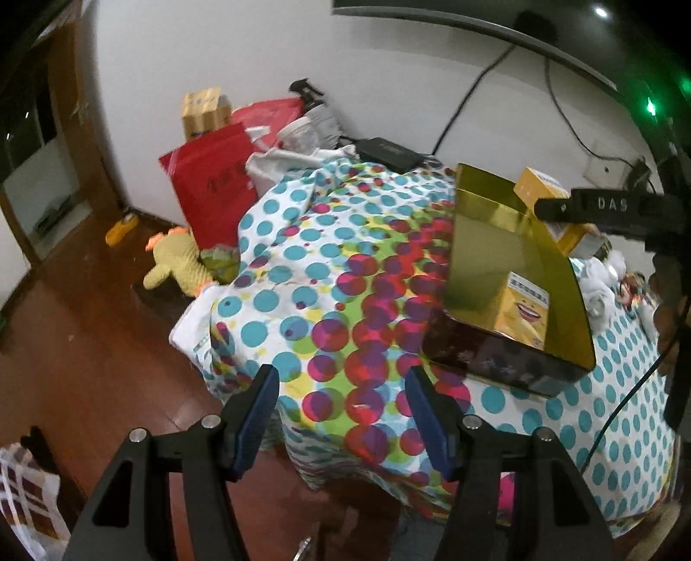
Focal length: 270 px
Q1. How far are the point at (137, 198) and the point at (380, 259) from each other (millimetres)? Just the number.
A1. 1776

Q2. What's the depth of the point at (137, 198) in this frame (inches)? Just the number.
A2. 49.3

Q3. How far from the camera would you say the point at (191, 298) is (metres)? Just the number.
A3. 0.406

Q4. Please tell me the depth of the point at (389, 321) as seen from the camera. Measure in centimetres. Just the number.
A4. 22.9

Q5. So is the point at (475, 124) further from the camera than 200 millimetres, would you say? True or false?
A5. True.

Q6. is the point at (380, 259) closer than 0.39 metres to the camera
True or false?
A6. True.

